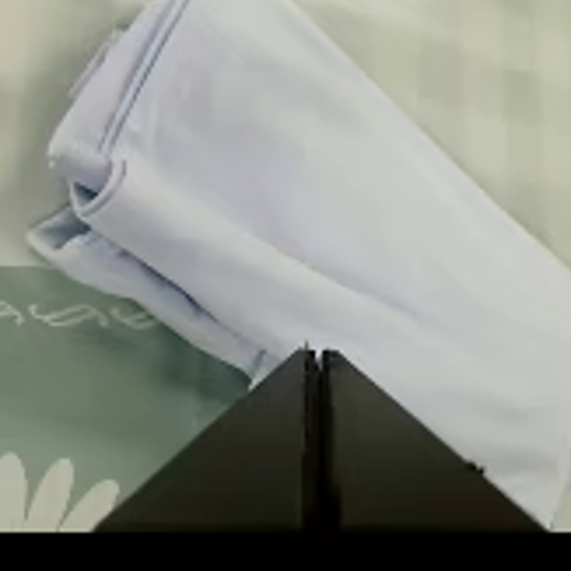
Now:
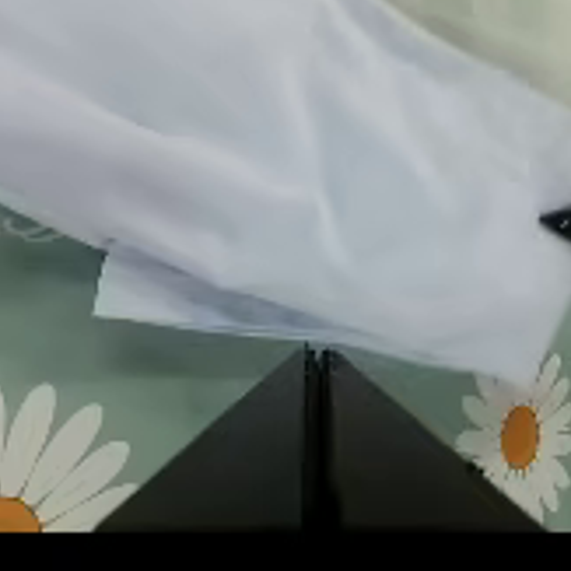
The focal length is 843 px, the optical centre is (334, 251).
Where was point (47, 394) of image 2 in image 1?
[66, 468]
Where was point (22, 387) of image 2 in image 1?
[43, 462]
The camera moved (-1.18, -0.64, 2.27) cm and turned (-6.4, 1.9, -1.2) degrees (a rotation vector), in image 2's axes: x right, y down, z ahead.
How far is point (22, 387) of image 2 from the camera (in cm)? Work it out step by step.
Same point in image 1: (43, 462)
Lens distortion: small
With the camera's turn undone = (43, 462) rotated by (6.4, -1.9, 1.2) degrees = (14, 360)
Parallax in y = 360 - 387 = -27 px
Pixels from centre = 360 - 251 = 109 px
Depth = (focal length × move down - pixels from centre × move ahead) / parallax = (843 × (-0.64) - 109 × 2.27) / (-27) = (-539.52 - 247.43) / (-27) = -786.95 / (-27) = 29.1 cm
